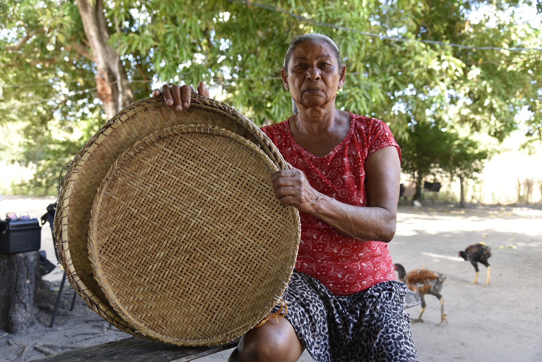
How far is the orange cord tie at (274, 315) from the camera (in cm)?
144.3
